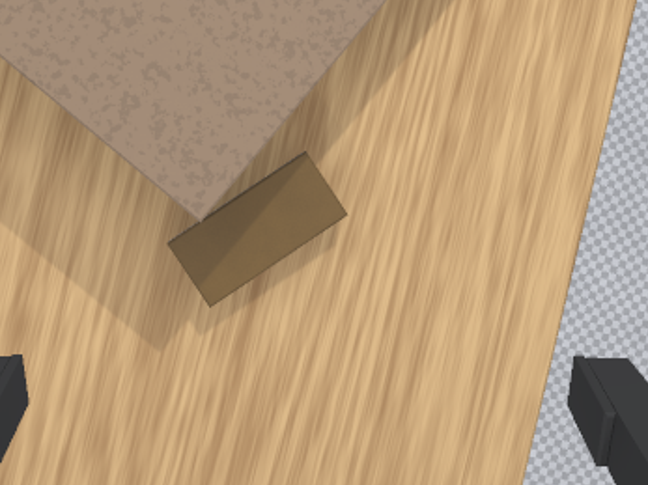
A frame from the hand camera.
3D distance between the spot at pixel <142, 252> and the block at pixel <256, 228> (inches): 2
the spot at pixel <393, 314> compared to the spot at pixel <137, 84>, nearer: spot at pixel <137, 84>
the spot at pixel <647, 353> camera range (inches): 46
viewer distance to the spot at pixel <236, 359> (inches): 15
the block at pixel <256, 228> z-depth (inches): 14
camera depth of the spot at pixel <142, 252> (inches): 15
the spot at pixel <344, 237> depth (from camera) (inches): 16
